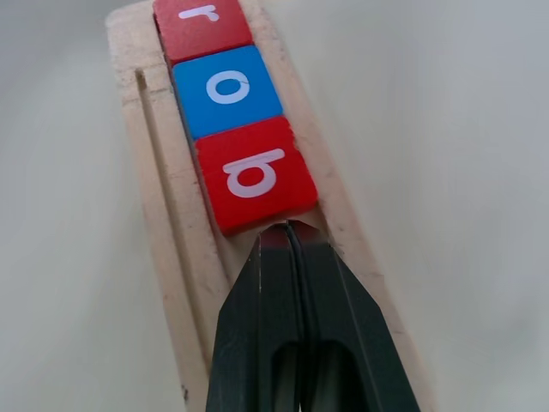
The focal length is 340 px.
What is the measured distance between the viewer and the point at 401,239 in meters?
0.104

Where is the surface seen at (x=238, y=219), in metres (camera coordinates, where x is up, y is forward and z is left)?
(-0.004, 0.092, 0.009)

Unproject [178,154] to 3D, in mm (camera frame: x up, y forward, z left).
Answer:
(16, 106, 29)

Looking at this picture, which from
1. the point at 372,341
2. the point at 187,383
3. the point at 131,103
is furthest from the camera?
the point at 131,103

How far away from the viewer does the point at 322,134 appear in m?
0.110

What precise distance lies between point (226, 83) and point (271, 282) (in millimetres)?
69

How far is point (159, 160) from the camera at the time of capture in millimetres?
106

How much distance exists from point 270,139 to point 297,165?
1.1cm

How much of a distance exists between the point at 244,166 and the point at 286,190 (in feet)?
0.045

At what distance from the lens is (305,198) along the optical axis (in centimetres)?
9.6

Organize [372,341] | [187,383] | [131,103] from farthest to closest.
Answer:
[131,103]
[187,383]
[372,341]

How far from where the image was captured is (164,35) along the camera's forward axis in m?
0.116

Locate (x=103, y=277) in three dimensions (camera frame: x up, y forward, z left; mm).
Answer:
(-22, 103, 51)

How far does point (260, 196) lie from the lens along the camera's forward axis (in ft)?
0.311

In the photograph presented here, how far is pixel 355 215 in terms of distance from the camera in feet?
0.326

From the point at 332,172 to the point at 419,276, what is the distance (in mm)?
40

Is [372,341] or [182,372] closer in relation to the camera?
[372,341]

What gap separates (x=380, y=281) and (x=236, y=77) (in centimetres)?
7.6

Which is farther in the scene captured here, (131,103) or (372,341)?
(131,103)

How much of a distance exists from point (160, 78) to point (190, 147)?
2.9 centimetres

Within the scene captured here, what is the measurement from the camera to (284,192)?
0.314ft

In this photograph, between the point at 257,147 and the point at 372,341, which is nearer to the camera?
the point at 372,341

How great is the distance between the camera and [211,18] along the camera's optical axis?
118 mm
